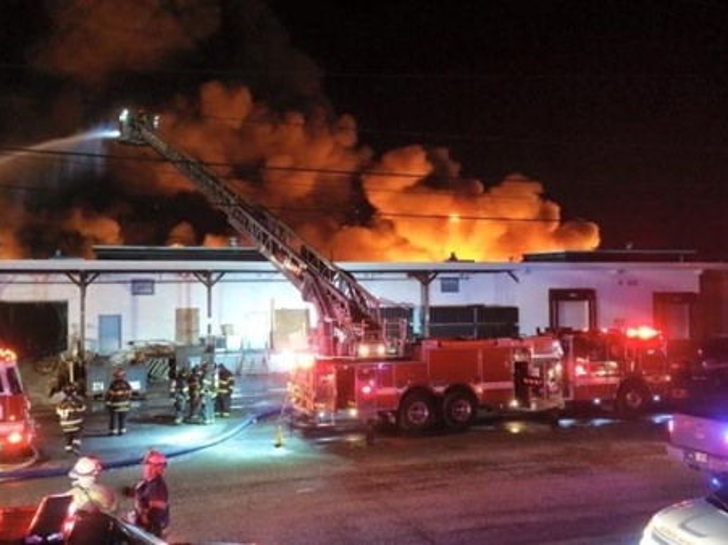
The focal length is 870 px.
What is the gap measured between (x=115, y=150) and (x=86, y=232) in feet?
14.5

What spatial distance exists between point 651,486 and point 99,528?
27.7ft

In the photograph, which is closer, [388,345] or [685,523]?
[685,523]

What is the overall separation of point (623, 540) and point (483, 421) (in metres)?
9.71

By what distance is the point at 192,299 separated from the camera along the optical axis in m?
26.6

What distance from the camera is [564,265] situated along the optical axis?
29023 mm

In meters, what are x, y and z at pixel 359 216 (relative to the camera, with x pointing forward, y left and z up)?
(41.76, 0.23, 2.67)

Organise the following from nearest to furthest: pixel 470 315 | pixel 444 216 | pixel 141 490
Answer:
1. pixel 141 490
2. pixel 470 315
3. pixel 444 216

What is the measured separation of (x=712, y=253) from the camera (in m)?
44.4

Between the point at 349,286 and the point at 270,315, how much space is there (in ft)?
28.6

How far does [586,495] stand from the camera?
10.9 metres

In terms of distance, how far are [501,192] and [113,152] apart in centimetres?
1906

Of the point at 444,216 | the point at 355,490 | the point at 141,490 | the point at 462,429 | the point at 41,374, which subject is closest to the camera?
the point at 141,490

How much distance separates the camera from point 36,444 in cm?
1546

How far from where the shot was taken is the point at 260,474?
12.6 meters

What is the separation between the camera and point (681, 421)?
453 inches

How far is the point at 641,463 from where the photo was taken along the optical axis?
1305cm

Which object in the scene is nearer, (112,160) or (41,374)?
(41,374)

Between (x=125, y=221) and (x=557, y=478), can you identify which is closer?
(x=557, y=478)

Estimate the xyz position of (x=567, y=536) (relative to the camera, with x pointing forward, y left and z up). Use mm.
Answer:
(8913, -2088, -2709)

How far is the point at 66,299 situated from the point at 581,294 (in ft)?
55.1

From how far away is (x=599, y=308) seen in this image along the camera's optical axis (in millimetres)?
30171

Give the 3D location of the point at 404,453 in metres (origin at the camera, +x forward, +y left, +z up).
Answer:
(14.31, -0.66, -2.98)
